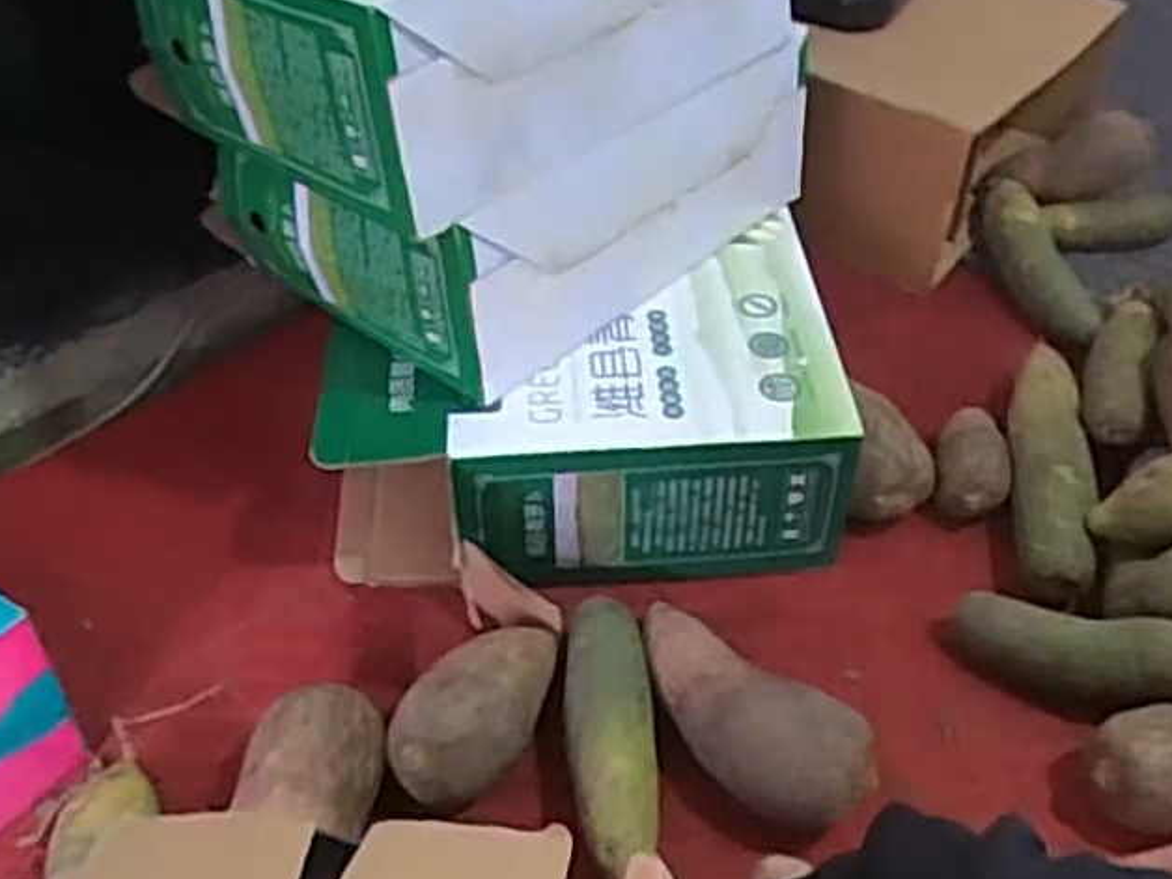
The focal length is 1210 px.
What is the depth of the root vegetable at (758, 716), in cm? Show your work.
Edge pixels: (645, 648), (876, 781)
Physical size ≈ 16.1 cm
Size in the image = sqrt((876 - 645)^2 + (781 - 648)^2) = 267 px
Depth = focal length * physical size / size in the image = 1210 * 16.1 / 267 = 73.0 cm
